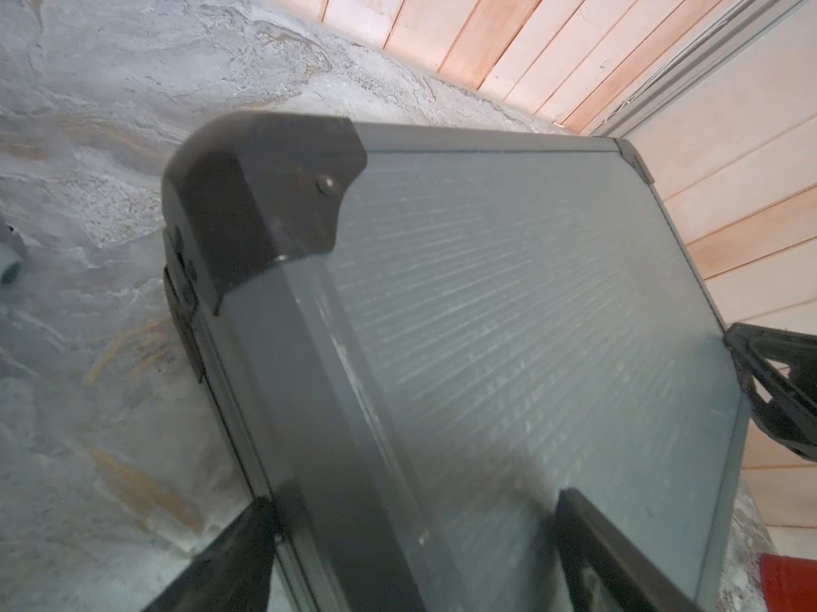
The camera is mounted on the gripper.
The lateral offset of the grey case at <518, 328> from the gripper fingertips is 3.3 cm to the right.
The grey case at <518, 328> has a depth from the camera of 11.1 cm.
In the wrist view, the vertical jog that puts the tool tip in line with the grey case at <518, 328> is 3.4 cm up.
